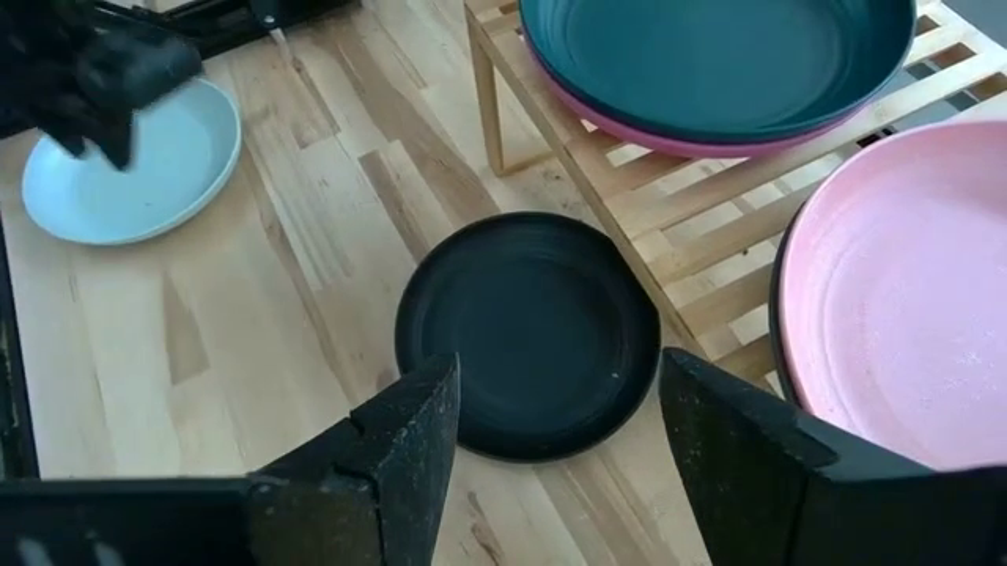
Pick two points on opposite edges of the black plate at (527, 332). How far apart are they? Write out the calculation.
Real size: about 19.8 cm
Edges: (449, 237), (611, 434)
Size in the image = sqrt((611 - 449)^2 + (434 - 237)^2) = 255 px
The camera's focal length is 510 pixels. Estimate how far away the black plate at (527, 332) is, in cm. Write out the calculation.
Distance from the camera = focal length * real size / size in the image = 510 * 19.8 / 255 = 39.6 cm
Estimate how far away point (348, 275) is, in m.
0.44
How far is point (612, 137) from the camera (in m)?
0.27
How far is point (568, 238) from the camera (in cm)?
42.5
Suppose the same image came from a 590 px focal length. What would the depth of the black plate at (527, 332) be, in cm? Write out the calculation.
Distance from the camera = focal length * real size / size in the image = 590 * 19.8 / 255 = 45.8 cm
